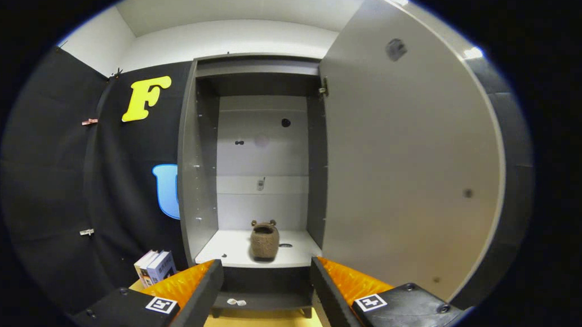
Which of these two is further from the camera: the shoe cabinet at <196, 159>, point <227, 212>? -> Point <227, 212> is the farther one.
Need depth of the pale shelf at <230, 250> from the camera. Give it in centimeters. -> The pale shelf at <230, 250> sits about 43.2 centimeters away.
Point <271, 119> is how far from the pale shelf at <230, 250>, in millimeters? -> About 554 millimeters, straight-line.
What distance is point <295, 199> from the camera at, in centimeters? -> It's about 67.5 centimeters away.
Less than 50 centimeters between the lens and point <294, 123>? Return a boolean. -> false
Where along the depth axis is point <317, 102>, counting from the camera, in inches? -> I'd estimate 22.1 inches.
